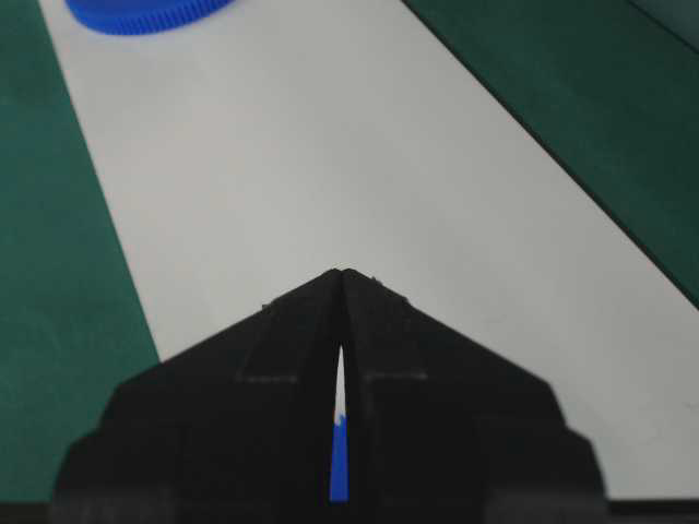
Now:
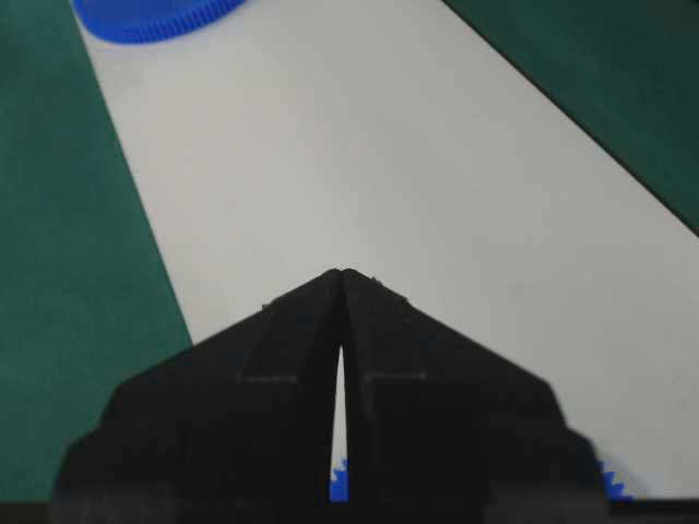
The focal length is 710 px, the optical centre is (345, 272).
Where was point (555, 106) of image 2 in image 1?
[533, 132]
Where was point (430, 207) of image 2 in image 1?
[407, 232]
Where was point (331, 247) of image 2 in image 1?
[306, 269]
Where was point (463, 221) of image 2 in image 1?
[440, 247]
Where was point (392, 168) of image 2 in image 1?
[369, 189]
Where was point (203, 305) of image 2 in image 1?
[173, 325]
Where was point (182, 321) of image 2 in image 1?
[151, 341]
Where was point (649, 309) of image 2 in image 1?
[623, 346]
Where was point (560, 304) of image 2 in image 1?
[536, 338]
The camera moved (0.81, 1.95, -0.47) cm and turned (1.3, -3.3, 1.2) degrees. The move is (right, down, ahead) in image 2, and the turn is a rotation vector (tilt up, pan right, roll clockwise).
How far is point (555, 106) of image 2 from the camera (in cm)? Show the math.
In image 1: (533, 132)
Lens distortion: small
Without the rotation = (533, 132) rotated by (-1.3, 3.3, -1.2) degrees = (574, 142)
Parallax in y = 142 − 106 = 36 px
Pixels from centre = 142 − 272 = -130 px
Depth = (focal length × move down − pixels from centre × move ahead) ÷ parallax = (710 × 1.95 − (-130) × (-0.47)) ÷ 36 = (1384.5 − 61.1) ÷ 36 = 1323.4 ÷ 36 = 36.8 cm
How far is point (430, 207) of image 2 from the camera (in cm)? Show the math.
In image 1: (407, 232)
Lens distortion: small
Without the rotation = (407, 232) rotated by (-1.3, 3.3, -1.2) degrees = (448, 246)
Parallax in y = 246 − 207 = 39 px
Pixels from centre = 246 − 272 = -26 px
Depth = (focal length × move down − pixels from centre × move ahead) ÷ parallax = (710 × 1.95 − (-26) × (-0.47)) ÷ 39 = (1384.5 − 12.22) ÷ 39 = 1372.28 ÷ 39 = 35.2 cm
